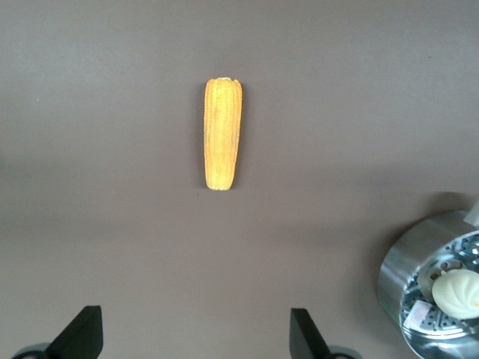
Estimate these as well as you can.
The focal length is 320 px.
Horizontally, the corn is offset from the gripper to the right.
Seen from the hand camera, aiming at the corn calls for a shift up.
